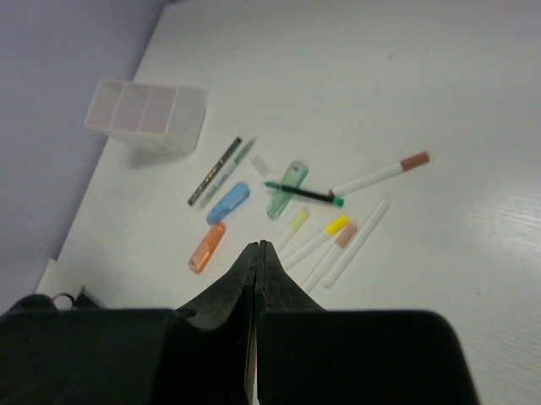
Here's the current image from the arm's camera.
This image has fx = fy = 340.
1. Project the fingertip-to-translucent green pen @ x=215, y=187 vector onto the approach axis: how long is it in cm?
29.3
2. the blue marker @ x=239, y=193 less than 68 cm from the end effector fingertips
Yes.
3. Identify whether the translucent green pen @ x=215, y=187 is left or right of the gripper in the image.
left
